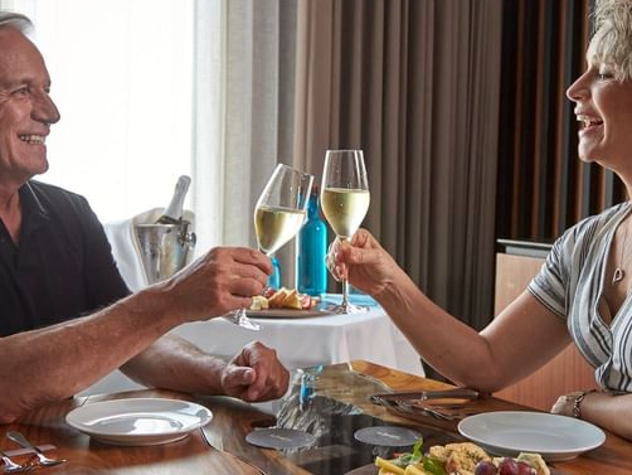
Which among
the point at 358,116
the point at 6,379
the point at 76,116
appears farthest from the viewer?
the point at 358,116

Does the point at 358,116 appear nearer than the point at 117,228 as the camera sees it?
No

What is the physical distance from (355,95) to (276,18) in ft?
1.69

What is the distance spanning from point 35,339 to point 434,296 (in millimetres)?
3337

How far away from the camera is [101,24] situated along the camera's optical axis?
344 cm

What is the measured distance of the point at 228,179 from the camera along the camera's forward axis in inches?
149

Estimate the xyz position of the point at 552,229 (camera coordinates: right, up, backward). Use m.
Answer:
(1.10, 0.04, -4.40)

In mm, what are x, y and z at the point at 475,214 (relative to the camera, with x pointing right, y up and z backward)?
(791, 113, -4674)

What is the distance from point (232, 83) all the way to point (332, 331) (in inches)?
64.3

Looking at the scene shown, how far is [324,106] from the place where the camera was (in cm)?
404

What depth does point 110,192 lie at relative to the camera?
3476mm

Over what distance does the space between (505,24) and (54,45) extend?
7.65 ft

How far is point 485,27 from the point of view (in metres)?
4.61

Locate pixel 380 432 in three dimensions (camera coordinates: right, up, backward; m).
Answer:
(0.09, -0.26, -1.27)

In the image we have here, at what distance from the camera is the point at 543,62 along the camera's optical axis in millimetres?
4337

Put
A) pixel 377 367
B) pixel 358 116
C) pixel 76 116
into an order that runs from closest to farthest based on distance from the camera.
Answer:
1. pixel 377 367
2. pixel 76 116
3. pixel 358 116

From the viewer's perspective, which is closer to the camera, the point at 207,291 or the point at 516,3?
the point at 207,291

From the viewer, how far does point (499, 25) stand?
465cm

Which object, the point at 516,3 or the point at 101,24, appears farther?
the point at 516,3

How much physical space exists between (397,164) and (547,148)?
730 millimetres

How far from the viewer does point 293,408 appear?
1.41 meters

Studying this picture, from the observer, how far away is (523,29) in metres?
4.49

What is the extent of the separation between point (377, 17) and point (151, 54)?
1.08 m
